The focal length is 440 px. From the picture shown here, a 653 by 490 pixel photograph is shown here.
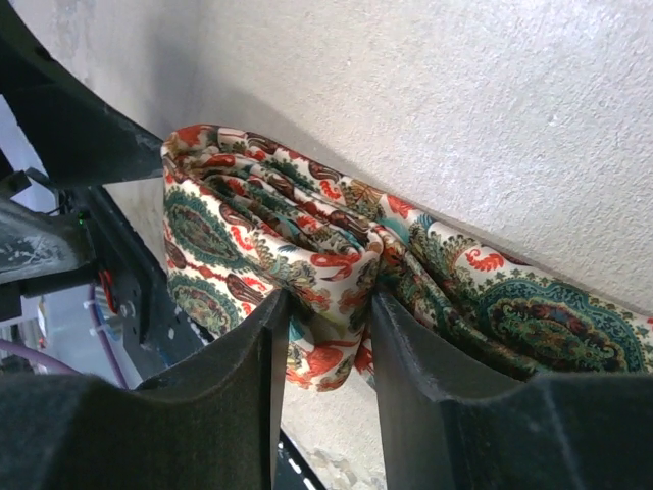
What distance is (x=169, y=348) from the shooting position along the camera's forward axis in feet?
1.082

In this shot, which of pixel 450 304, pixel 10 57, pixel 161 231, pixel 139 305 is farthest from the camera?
pixel 139 305

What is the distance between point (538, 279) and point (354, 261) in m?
0.048

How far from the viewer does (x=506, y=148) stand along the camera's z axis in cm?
11.2

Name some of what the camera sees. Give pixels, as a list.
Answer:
- tie (302, 235)

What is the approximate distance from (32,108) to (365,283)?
186mm

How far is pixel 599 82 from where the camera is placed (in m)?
0.093

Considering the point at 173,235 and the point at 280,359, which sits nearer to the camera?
the point at 280,359

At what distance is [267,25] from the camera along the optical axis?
17.0 cm

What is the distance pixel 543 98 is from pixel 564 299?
47 millimetres

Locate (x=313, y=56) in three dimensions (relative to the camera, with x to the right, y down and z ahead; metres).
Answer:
(-0.004, -0.066, 0.156)

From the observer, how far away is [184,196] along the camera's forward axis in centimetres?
15.7

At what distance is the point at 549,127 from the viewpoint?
103mm

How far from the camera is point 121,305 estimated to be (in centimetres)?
36.7

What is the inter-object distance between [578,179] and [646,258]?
2.3 cm

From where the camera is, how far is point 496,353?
0.112 meters

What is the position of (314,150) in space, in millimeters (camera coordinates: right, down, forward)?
(-4, -35, 166)

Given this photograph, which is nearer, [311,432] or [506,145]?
[506,145]
